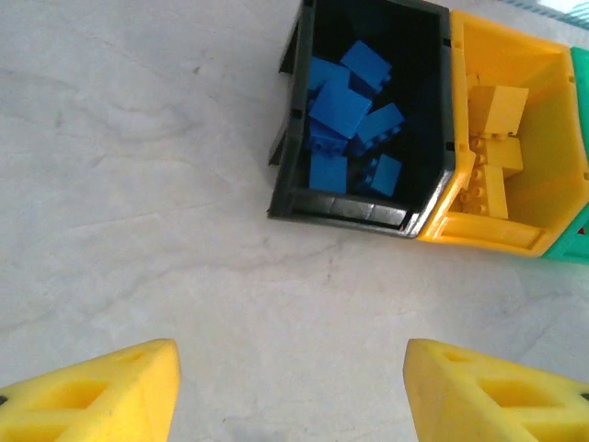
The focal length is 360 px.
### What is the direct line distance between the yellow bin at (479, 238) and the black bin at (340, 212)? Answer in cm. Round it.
Around 12 cm.

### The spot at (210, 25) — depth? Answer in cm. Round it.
Estimated at 32 cm.

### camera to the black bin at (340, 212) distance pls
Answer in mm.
269 mm.

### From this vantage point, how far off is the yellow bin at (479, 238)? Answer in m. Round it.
Estimated at 0.29 m.

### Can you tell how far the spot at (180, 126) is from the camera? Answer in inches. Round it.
Roughly 11 in from the viewpoint.

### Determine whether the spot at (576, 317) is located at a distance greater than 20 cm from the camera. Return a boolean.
True

